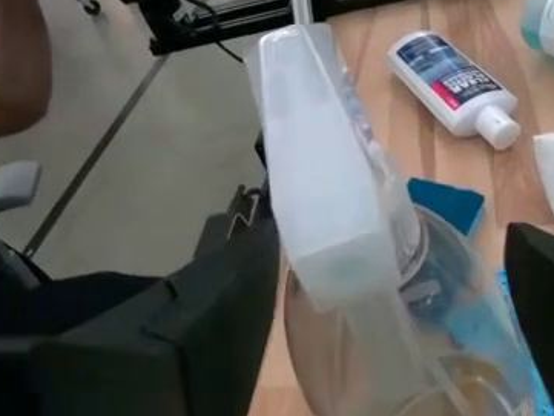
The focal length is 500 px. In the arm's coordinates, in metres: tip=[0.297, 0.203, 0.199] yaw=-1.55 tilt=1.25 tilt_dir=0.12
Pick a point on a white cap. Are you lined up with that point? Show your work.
White cap: at (497, 128)
Where the gripper would land if it went straight down: (395, 241)
Offset right in the picture ≈ 0.061 m
Offset up in the picture ≈ 0.258 m
Picture right, in the arm's axes = (cos(yaw), sin(yaw)) = (cos(-1.55), sin(-1.55)) = (0.021, -1.000)
Picture up, in the arm's axes = (-sin(yaw), cos(yaw)) = (1.000, 0.021)
Move = offset right × picture right + offset up × picture up = 0.061 × (0.021, -1.000) + 0.258 × (1.000, 0.021) = (0.259, -0.056) m
New position = tip + move = (0.297, 0.203) + (0.259, -0.056) = (0.556, 0.147) m
Distance to move = √(0.259² + (-0.056)²) = 0.265 m
Lined up (within 0.02 m)? 0.265 ≥ 0.02, so no
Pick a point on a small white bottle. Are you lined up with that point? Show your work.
Small white bottle: at (471, 105)
Where the gripper would land if it went straight down: (395, 241)
Offset right in the picture ≈ 0.046 m
Offset up in the picture ≈ 0.285 m
Picture right, in the arm's axes = (cos(yaw), sin(yaw)) = (cos(-1.55), sin(-1.55)) = (0.021, -1.000)
Picture up, in the arm's axes = (-sin(yaw), cos(yaw)) = (1.000, 0.021)
Move = offset right × picture right + offset up × picture up = 0.046 × (0.021, -1.000) + 0.285 × (1.000, 0.021) = (0.286, -0.040) m
New position = tip + move = (0.297, 0.203) + (0.286, -0.040) = (0.583, 0.163) m
Distance to move = √(0.286² + (-0.040)²) = 0.289 m
Lined up (within 0.02 m)? 0.289 ≥ 0.02, so no
